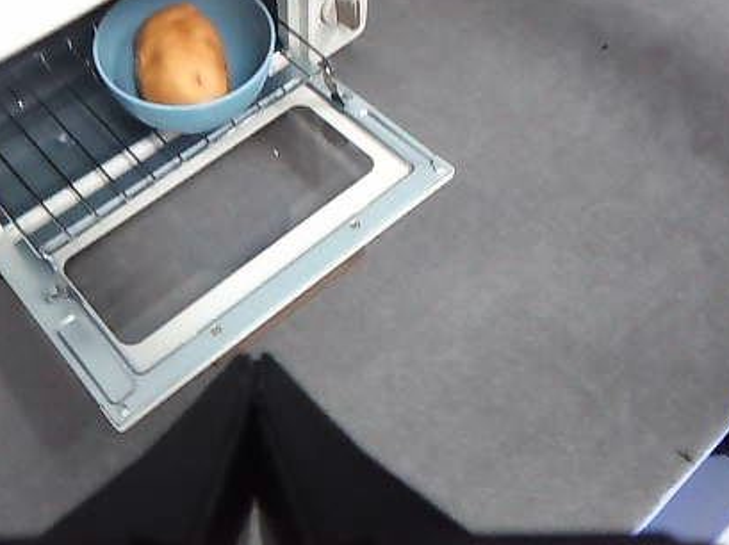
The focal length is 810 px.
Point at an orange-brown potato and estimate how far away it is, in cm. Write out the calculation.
Pixel: (180, 56)
Endpoints: (136, 53), (225, 53)
Size in the image = 225 - 136 = 89 px
True size ≈ 6.3 cm
Distance from the camera = focal length · true size / size in the image = 810 · 6.3 / 89 = 57.3 cm
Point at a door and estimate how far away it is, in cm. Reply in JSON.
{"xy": [382, 146], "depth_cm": 59.1}
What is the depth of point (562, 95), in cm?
65.7
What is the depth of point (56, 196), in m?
0.563
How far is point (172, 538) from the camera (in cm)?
7.7
